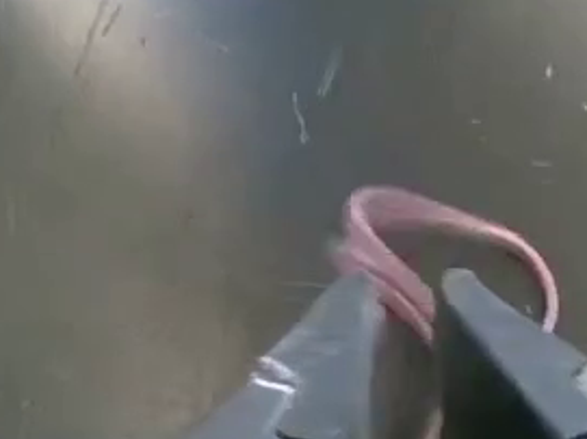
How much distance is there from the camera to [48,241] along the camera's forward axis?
17.7 centimetres

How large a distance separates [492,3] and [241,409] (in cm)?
15.1

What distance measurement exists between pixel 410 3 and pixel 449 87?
0.100ft

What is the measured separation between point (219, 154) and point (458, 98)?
6.2 cm

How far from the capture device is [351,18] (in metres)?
0.189

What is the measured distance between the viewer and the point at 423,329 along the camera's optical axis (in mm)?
144

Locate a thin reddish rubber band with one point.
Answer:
(442,245)

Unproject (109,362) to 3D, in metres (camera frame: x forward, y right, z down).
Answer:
(0.160, -0.040, 0.032)

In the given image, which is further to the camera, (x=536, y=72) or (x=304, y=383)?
(x=536, y=72)

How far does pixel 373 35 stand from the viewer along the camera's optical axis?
0.186 meters

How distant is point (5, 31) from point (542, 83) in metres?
0.154

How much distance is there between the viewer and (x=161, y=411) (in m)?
0.153

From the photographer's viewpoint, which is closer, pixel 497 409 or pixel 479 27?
pixel 497 409

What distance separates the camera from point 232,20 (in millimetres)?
197

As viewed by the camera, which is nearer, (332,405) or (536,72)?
(332,405)

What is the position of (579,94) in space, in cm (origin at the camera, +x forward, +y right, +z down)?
(16.6, 7.0, -3.1)

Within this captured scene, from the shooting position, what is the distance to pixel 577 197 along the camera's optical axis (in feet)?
0.508

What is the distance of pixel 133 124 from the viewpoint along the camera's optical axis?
0.188 metres
